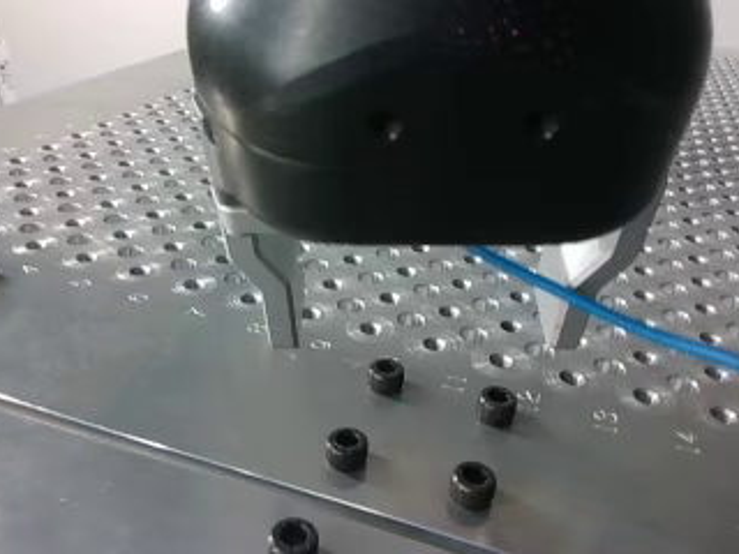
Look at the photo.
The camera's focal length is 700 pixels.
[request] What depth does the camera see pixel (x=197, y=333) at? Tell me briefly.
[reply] I'd estimate 203 mm.
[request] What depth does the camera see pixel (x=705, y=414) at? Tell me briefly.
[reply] I'd estimate 188 mm.
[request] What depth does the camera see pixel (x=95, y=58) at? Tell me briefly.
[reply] I'd estimate 1483 mm.
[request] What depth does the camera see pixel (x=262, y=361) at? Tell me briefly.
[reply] I'd estimate 193 mm.
